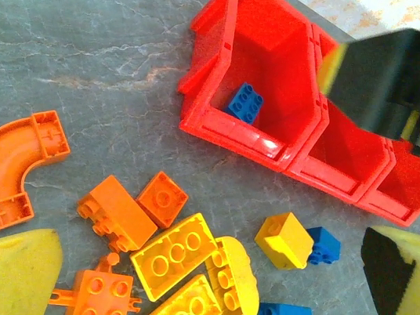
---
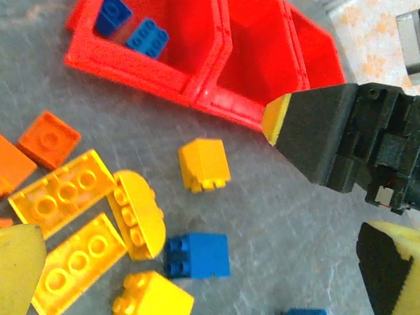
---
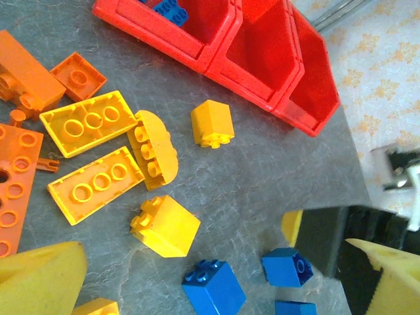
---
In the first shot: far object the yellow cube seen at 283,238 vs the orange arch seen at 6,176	the yellow cube
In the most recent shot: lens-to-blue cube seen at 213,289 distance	0.203 m
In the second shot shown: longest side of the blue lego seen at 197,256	0.053 m
